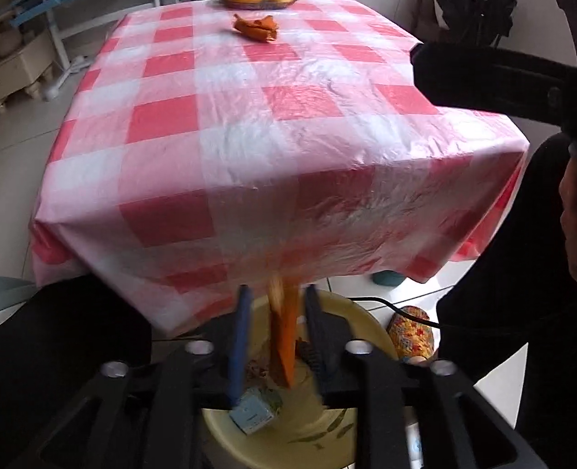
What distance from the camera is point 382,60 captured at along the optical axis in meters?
0.29

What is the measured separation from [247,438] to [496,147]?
1.423 ft

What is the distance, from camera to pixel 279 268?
0.30 metres

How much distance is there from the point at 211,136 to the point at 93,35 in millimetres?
1636

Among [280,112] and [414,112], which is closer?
[280,112]

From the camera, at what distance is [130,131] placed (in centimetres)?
18.0

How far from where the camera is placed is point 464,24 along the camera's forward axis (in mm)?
803

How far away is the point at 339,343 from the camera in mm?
85

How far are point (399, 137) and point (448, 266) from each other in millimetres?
581

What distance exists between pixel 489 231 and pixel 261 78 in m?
0.38

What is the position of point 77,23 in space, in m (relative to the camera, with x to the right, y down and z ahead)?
(-1.106, -1.117, 0.853)

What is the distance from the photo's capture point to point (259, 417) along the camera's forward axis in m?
0.30

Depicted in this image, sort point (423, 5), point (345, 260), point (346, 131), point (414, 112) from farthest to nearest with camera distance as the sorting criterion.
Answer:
point (423, 5) → point (345, 260) → point (414, 112) → point (346, 131)

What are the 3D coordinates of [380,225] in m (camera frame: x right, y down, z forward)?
(0.092, -0.008, 0.272)

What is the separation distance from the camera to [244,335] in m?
0.09

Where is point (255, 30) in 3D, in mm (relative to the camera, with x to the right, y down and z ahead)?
(-37, -247, 277)

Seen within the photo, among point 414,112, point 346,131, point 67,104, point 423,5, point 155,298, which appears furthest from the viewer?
point 423,5

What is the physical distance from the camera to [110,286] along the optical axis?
210 millimetres

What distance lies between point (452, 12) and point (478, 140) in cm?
117.7

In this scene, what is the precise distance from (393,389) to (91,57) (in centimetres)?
181.1

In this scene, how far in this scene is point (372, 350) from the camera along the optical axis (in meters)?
0.08

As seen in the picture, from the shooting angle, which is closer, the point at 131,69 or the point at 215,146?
the point at 215,146
